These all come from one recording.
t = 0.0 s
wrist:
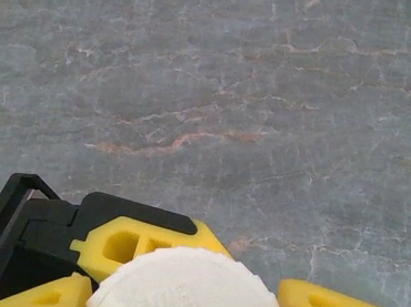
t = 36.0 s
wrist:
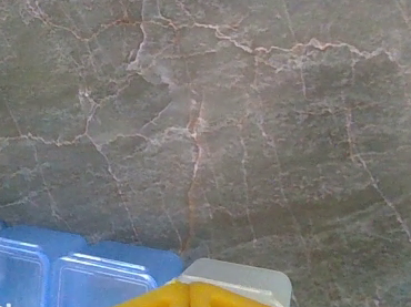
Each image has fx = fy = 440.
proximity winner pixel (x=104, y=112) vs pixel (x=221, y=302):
Pixel (x=221, y=302).
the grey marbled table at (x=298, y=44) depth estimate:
0.11 m.
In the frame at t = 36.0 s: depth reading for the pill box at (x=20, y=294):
0.11 m.
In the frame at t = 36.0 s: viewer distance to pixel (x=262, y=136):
0.11 m.
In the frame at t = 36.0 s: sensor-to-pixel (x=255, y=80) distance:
0.11 m.
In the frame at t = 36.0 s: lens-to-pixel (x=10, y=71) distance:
0.13 m.
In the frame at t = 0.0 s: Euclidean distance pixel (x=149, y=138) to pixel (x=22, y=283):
0.29 m.
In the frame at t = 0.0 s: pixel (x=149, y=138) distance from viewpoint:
0.43 m.
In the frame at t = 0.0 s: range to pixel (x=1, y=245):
0.14 m.
